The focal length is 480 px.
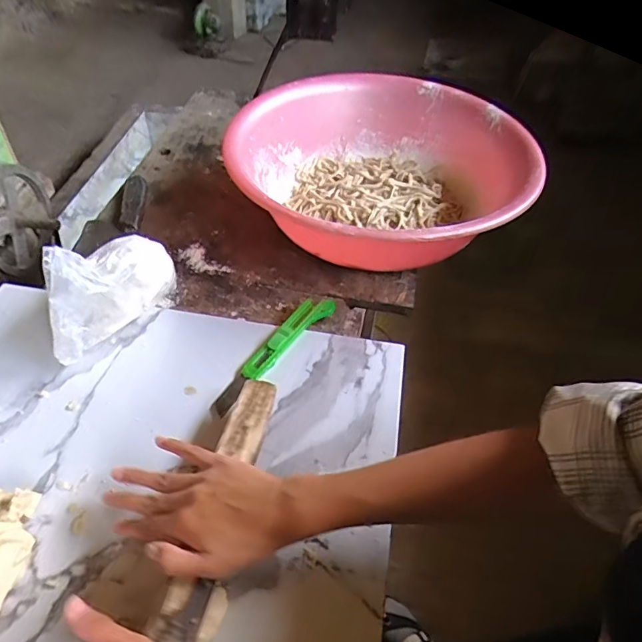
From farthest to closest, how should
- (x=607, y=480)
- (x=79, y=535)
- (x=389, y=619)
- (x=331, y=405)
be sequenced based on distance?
(x=389, y=619) > (x=331, y=405) > (x=79, y=535) > (x=607, y=480)

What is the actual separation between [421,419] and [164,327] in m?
0.962

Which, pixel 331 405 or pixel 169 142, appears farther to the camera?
pixel 169 142

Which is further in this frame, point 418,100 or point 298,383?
point 418,100

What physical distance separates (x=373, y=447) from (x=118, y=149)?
2.062m

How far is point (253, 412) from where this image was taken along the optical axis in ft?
1.475

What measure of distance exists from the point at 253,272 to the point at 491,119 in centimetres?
43.5

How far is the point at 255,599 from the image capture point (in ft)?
1.255

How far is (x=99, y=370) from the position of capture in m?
0.518

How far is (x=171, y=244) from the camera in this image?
678 millimetres

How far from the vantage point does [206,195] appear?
2.492 feet

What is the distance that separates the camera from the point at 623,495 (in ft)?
0.951

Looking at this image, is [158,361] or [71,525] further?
[158,361]

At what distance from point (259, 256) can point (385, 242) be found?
208mm

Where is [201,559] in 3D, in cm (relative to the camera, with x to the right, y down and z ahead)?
(-8.4, 16.8, 34.1)

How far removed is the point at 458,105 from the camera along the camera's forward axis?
0.750 metres

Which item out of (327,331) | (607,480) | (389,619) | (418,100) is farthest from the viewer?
(389,619)

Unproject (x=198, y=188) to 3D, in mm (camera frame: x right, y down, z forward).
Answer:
(-195, -211, 768)

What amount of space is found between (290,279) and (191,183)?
273 millimetres

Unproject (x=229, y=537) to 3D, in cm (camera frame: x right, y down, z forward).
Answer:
(-6.6, 15.5, 34.7)

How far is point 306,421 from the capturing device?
48.6cm

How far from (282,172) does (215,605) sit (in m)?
0.595

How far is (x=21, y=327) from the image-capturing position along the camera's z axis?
1.824 feet
